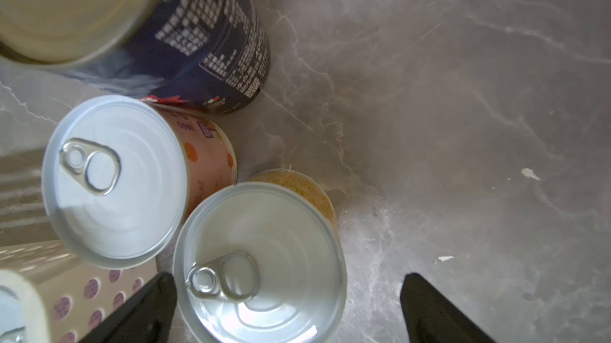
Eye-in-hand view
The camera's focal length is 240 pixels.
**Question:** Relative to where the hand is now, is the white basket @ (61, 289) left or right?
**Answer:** left

